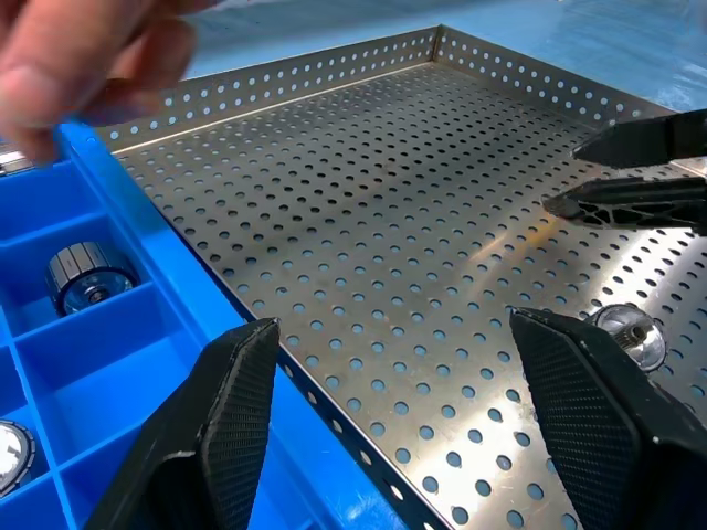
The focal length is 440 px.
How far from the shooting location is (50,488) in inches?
4.99

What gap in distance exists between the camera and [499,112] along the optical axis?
1.472 feet

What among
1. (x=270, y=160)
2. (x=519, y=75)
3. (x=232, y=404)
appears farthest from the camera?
(x=519, y=75)

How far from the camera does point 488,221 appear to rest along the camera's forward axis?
12.46 inches

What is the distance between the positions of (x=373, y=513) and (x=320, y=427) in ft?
0.088

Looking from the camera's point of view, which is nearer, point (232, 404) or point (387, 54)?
point (232, 404)

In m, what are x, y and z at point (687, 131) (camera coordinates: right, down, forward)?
(0.176, -0.071, 0.228)

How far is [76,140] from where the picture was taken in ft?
0.733

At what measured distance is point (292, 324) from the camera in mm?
236

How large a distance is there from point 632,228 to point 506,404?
129mm

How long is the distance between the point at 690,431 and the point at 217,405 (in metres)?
0.069

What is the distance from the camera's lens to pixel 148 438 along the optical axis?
63 millimetres

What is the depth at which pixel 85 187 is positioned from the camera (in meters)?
0.236

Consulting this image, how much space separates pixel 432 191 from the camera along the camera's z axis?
33.5 cm

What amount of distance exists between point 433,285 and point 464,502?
12.4 centimetres

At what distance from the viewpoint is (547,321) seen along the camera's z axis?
9.1 centimetres

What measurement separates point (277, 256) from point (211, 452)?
0.696 ft

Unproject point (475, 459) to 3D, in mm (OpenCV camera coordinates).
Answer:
(53, 84, 189)

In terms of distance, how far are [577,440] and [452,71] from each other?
0.514 m

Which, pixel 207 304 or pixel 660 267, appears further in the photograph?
pixel 660 267

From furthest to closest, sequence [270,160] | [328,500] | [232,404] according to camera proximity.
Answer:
[270,160] > [328,500] > [232,404]

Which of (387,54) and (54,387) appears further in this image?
(387,54)

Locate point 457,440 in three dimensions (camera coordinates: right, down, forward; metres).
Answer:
(0.046, 0.078, 0.194)
